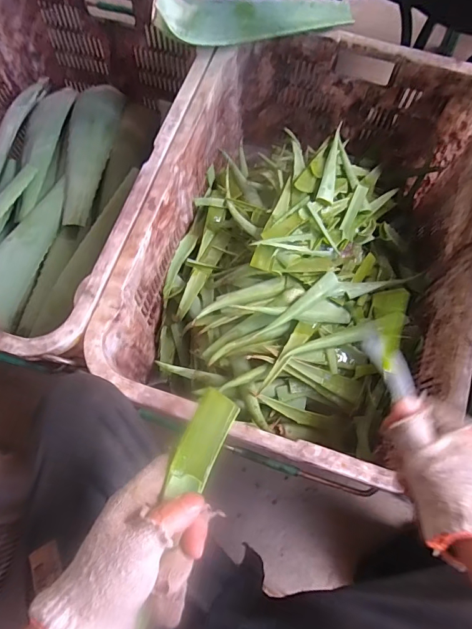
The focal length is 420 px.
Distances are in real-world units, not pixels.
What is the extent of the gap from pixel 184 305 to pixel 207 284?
0.054 meters

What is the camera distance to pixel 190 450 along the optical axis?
30.2 centimetres

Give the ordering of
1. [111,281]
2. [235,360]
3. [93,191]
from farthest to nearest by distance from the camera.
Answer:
1. [93,191]
2. [235,360]
3. [111,281]

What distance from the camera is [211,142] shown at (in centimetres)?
76.9

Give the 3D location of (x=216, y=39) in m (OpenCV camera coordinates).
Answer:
(-0.032, -0.436, 0.692)

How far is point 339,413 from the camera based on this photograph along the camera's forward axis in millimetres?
645

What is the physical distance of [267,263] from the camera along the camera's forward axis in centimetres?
64.6

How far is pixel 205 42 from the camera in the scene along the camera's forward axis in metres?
0.689

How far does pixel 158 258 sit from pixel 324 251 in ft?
0.867

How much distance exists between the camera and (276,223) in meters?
0.675

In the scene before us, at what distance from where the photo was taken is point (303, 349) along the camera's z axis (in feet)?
2.007

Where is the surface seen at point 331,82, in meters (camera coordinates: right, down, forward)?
(0.178, -0.430, 0.813)

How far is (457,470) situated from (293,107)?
0.793m

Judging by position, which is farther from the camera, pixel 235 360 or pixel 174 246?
pixel 174 246

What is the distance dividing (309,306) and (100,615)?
487 millimetres

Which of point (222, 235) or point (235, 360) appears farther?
point (222, 235)

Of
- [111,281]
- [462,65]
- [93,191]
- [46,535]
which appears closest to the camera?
[46,535]

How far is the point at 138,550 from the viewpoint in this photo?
24.1 centimetres

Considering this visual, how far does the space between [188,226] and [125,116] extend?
0.316m

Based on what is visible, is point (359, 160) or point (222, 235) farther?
point (359, 160)

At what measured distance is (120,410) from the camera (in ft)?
1.404

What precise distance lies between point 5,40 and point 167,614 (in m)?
1.069

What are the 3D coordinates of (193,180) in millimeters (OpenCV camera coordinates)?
(-74, -229, 730)
